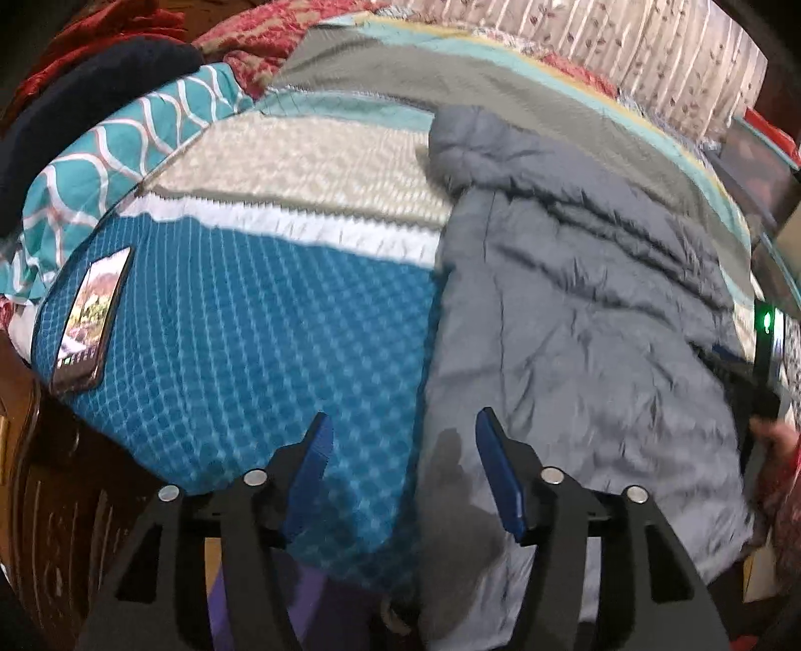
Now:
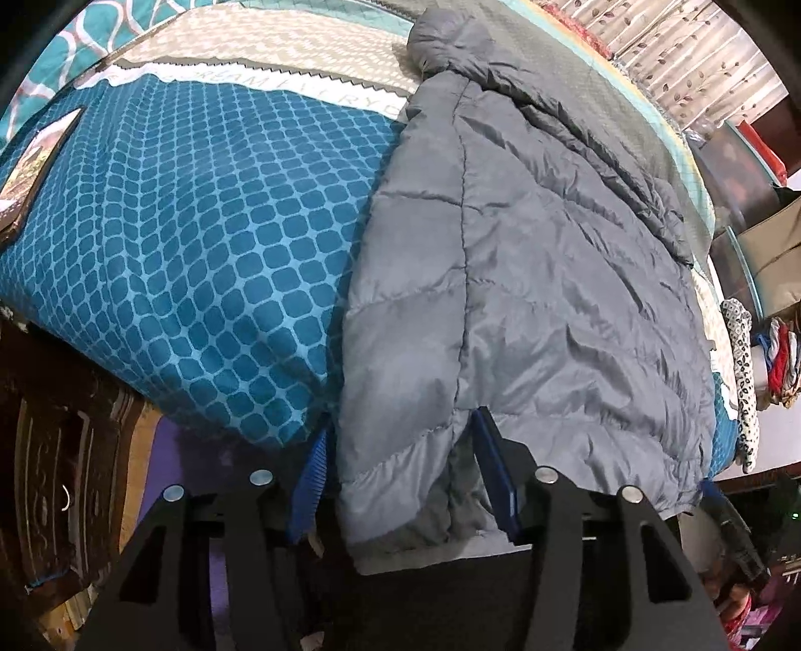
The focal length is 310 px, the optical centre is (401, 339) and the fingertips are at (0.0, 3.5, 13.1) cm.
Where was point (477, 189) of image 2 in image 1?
[514, 343]
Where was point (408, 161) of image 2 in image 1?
[451, 337]
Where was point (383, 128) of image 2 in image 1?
[422, 284]
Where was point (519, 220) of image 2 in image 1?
[551, 362]
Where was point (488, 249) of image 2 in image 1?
[526, 410]
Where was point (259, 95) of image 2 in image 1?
[301, 252]
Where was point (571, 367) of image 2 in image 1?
[598, 479]
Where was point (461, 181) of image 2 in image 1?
[499, 341]
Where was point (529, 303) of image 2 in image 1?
[563, 447]
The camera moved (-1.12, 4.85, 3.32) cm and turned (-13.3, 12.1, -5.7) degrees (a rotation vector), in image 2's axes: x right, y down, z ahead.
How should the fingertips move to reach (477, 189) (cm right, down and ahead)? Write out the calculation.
Same point in image 1: (514, 343)
Lens distortion: too large to triangulate
Depth by eye ~ 14.9 cm
Right of the camera ~ 4.1 cm
Down from the camera ~ -8.1 cm
Offset = (right, down, depth) - fingertips = (4.1, -8.1, 14.9) - (0.0, 3.5, 13.1) = (4.1, -11.6, 1.8) cm
If I closed now, would that point be between the fingertips? no
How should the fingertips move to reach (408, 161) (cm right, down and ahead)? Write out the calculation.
Same point in image 1: (451, 337)
Lens distortion: too large to triangulate
Depth by eye ~ 13.6 cm
Right of the camera ~ 0.3 cm
Down from the camera ~ -8.9 cm
Offset = (right, down, depth) - fingertips = (0.3, -8.9, 13.6) - (0.0, 3.5, 13.1) = (0.3, -12.4, 0.5) cm
If I closed now, would that point be between the fingertips? no
